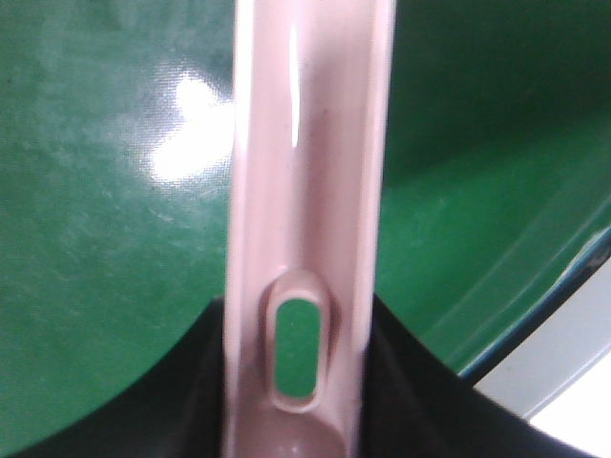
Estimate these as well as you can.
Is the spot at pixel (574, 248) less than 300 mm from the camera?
yes
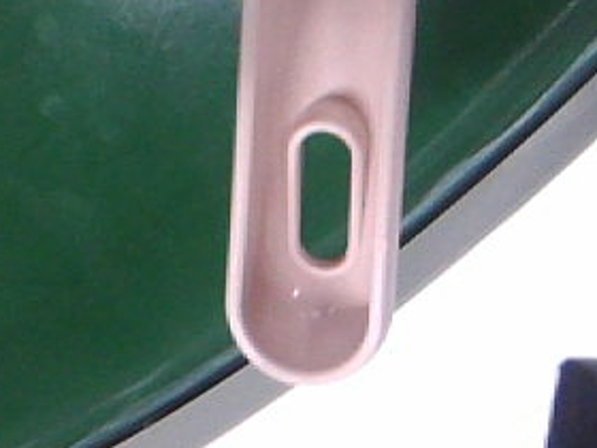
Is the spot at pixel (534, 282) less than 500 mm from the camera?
yes
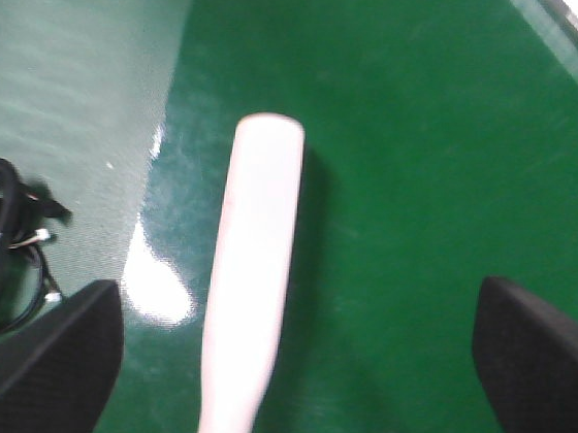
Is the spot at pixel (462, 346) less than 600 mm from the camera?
yes
